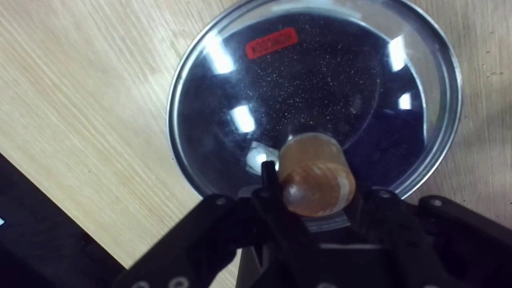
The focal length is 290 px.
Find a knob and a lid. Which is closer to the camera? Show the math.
Knob: at (316, 176), depth: about 14.0 cm
Lid: at (320, 80), depth: about 17.5 cm
Compare the depths: 14.0 < 17.5
Answer: knob
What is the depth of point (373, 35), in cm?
16.4
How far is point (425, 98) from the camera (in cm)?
17.8
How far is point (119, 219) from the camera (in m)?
0.379
